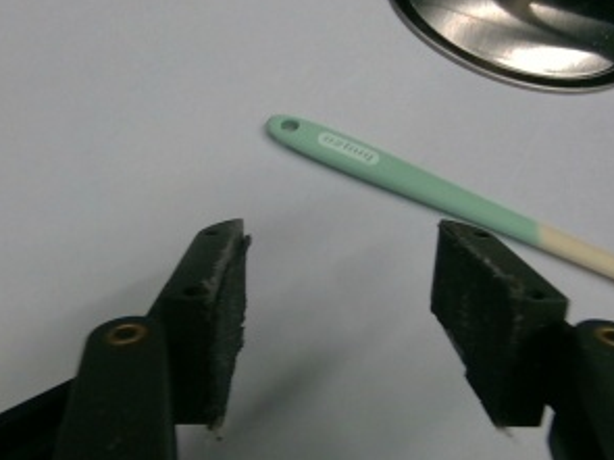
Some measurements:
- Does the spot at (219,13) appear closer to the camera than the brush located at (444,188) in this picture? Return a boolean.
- false
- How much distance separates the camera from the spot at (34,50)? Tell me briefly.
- 19.5 centimeters, roughly.
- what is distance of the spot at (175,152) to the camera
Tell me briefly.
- Roughly 17.2 centimeters from the viewpoint.
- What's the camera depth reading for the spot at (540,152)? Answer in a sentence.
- The depth is 19.3 centimeters.
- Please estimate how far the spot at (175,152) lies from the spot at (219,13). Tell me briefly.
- Around 9.2 centimeters.
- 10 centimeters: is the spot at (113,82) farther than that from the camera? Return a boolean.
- true
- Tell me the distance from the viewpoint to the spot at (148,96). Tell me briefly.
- 18.6 centimeters.
